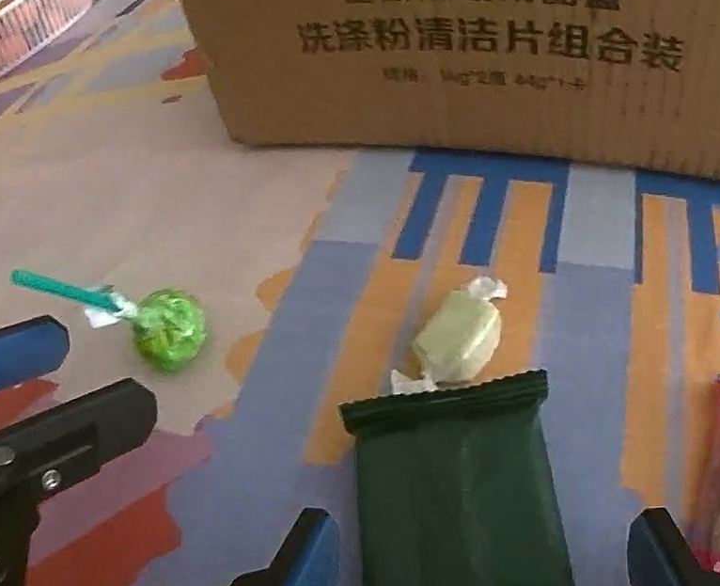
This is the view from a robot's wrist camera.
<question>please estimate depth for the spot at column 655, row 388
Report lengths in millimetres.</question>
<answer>About 141 mm from the camera.</answer>
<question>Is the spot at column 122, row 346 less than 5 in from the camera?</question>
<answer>no</answer>
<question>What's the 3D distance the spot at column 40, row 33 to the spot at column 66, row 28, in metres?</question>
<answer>Best guess: 0.038 m.</answer>
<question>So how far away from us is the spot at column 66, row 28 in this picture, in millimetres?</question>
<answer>Close to 582 mm.</answer>
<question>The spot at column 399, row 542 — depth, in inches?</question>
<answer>Its depth is about 4.8 in.</answer>
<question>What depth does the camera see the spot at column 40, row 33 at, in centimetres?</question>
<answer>I'd estimate 55.1 cm.</answer>
